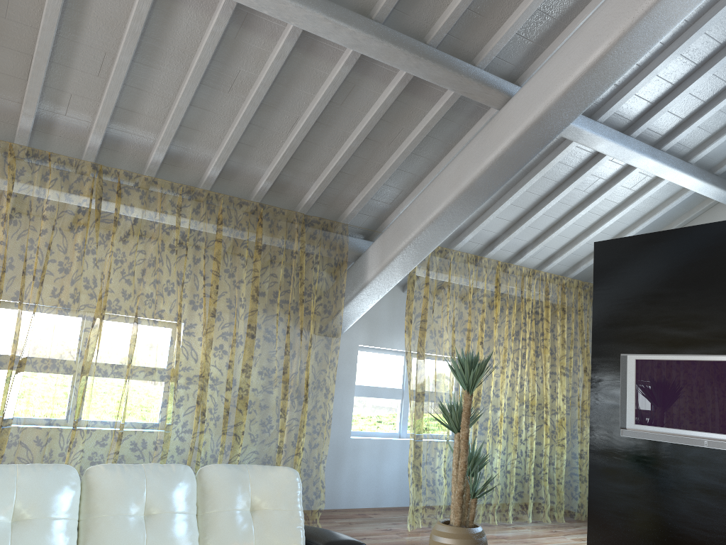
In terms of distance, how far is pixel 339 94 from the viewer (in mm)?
4414

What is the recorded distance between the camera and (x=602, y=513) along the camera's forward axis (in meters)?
4.98

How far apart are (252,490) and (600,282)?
368 cm

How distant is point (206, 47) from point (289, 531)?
2.80 meters

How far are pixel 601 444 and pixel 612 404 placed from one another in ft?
1.12

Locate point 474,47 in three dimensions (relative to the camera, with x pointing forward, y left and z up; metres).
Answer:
(4.26, -0.76, 1.52)

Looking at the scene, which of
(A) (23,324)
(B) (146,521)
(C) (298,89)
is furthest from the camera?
(A) (23,324)

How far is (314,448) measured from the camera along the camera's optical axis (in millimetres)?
10541

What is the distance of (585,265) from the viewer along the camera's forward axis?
6.95m

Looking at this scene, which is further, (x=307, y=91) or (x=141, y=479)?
(x=307, y=91)

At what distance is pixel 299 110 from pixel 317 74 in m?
0.33

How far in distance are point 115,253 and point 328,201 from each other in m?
5.87

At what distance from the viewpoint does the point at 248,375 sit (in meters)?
14.1

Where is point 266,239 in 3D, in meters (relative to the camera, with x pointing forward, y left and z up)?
(10.65, 1.63, 0.56)

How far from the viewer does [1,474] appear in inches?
92.4

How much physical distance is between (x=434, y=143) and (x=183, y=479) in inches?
129

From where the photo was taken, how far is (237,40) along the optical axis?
12.8 feet

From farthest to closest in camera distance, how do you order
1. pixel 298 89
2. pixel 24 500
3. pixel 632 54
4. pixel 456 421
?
1. pixel 456 421
2. pixel 298 89
3. pixel 632 54
4. pixel 24 500

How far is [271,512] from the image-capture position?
2835 mm

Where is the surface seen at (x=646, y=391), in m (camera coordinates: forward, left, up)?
(4.79, -2.16, -0.90)

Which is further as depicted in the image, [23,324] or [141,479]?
[23,324]

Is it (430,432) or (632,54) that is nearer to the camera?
(632,54)

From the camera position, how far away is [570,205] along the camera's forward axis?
6.03m
